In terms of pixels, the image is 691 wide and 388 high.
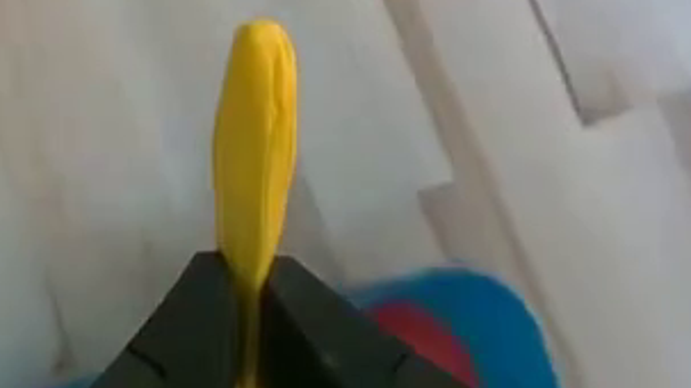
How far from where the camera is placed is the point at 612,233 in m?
0.254

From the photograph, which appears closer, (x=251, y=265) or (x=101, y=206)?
(x=251, y=265)

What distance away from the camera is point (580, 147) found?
0.831ft

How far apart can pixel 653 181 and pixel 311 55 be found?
0.374 feet

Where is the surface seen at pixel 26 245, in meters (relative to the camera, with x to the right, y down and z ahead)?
(-0.100, 0.017, 0.222)

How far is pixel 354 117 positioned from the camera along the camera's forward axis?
0.241 m

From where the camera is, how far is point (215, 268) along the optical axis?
0.099 metres

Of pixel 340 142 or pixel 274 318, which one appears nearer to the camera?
pixel 274 318

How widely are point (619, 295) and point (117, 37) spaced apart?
17.7 centimetres

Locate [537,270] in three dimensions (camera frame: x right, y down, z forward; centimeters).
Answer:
(5.7, 2.3, 25.0)

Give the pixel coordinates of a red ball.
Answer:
(413, 338)

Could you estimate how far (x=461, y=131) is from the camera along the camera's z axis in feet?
0.810

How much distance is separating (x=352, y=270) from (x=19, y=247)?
0.105 meters

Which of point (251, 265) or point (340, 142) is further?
point (340, 142)

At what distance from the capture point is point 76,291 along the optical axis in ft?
0.736

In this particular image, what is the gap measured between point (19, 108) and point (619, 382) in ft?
0.676

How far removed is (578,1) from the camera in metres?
0.255

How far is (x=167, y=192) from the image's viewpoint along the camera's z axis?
0.230 metres
